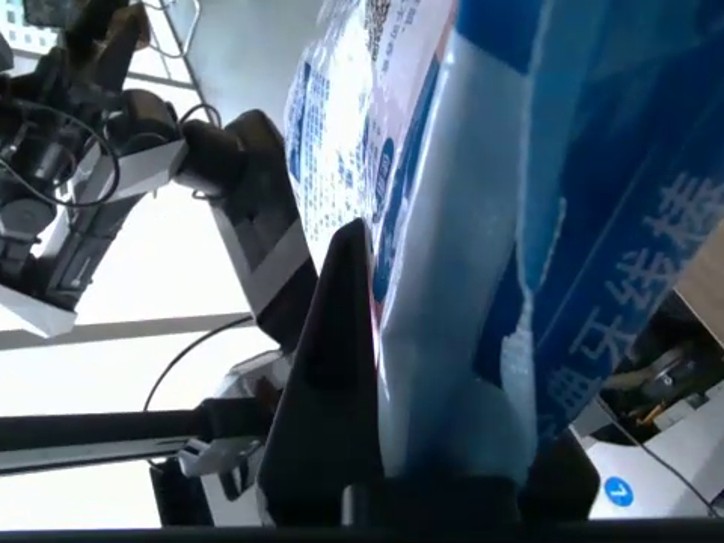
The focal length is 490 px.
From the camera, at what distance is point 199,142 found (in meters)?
0.619

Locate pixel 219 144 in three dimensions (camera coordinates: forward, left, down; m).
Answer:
(0.634, 0.184, -0.165)

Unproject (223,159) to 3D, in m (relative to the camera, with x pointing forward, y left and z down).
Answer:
(0.638, 0.180, -0.147)

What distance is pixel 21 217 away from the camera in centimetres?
58.6

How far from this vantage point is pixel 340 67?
0.392ft

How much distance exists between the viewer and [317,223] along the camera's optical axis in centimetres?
14.2

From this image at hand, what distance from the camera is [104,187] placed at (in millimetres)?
586

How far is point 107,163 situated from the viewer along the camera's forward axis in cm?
57.7

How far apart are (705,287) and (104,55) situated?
609 millimetres

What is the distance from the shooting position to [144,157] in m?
0.583

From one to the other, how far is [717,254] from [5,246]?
0.727 m

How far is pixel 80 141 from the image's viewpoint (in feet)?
1.871

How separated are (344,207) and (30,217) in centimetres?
61.5

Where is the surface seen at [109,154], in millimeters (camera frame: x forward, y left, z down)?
(572, 298, -138)

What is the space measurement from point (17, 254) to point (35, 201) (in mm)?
82

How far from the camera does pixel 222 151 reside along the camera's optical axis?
0.637 m
